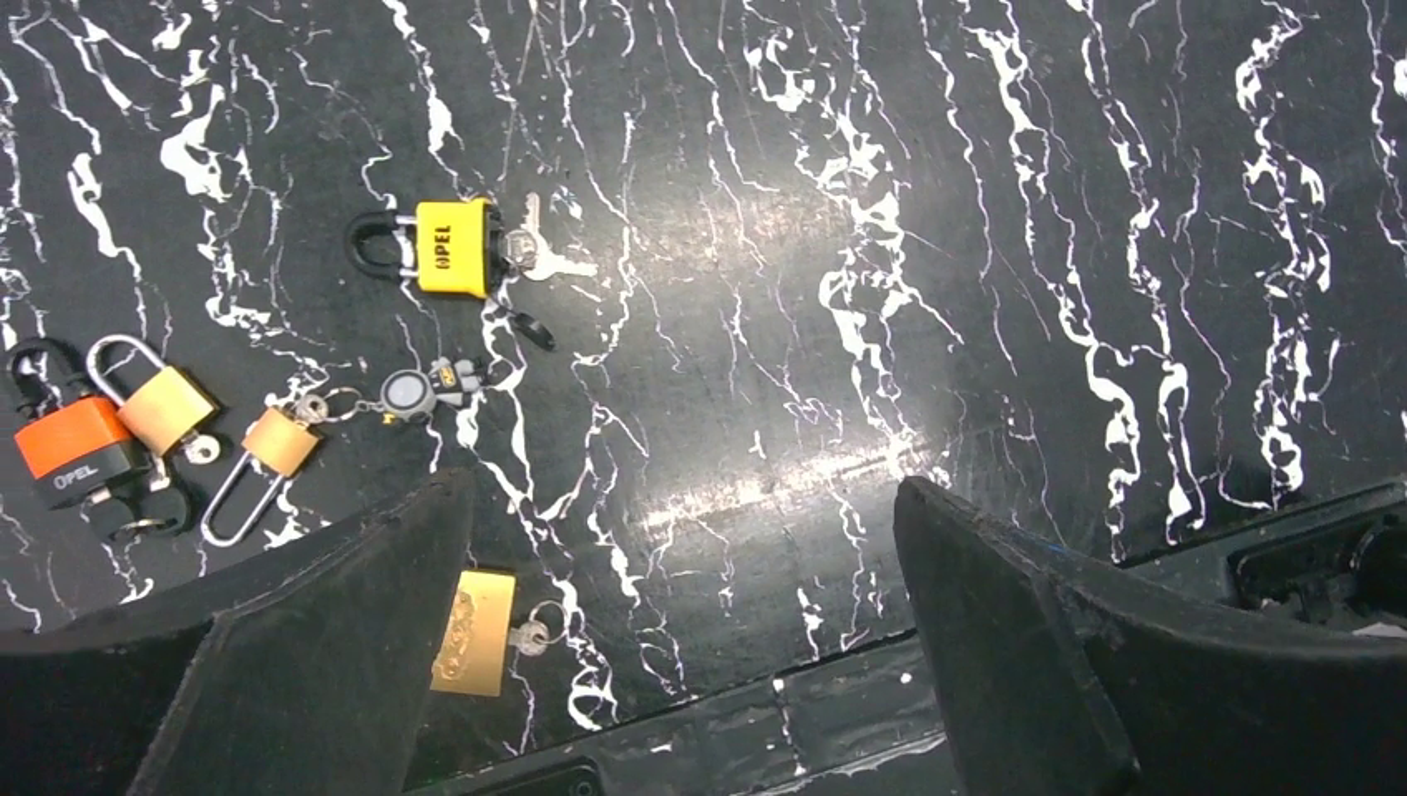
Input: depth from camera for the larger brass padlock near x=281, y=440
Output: 36.4 centimeters
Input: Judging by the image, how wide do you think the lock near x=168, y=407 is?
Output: 3.5 centimeters
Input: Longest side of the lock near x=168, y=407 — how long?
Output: 7.2 centimeters
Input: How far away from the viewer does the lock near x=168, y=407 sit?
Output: 35.7 centimeters
